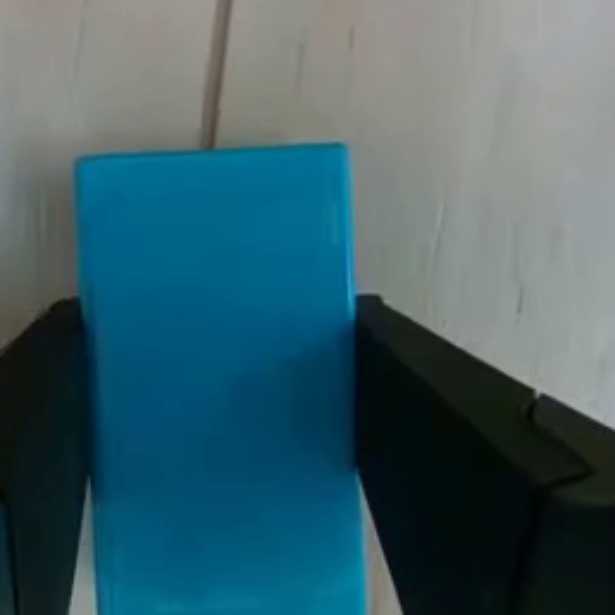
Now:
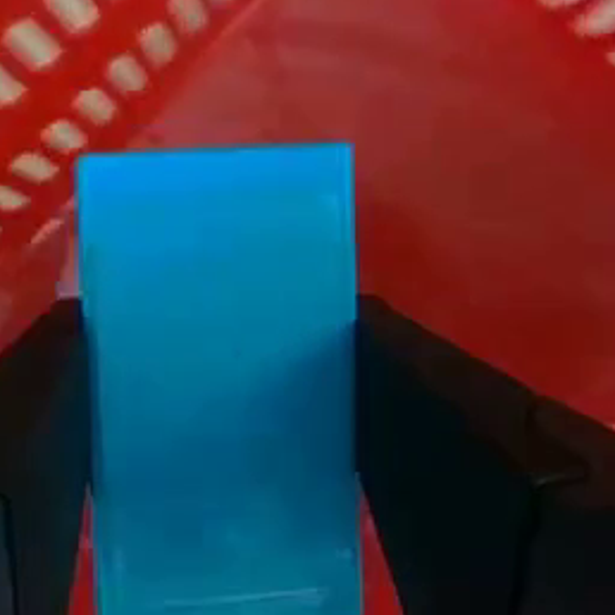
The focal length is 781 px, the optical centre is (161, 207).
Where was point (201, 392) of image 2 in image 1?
moved
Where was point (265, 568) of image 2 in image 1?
moved
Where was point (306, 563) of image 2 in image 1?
moved
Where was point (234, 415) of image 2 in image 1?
moved
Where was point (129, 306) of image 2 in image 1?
moved
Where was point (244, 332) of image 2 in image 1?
moved
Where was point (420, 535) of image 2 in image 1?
on the gripper
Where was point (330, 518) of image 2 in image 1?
moved
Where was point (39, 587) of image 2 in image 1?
on the gripper
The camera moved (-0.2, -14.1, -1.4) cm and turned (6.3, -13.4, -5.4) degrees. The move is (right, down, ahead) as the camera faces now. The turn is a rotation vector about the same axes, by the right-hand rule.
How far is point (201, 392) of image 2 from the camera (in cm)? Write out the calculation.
Same point in image 1: it moved, so can't triangulate
Depth ≈ 9.3 cm
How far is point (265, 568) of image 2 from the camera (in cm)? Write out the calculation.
Same point in image 1: it moved, so can't triangulate
Depth ≈ 9.5 cm
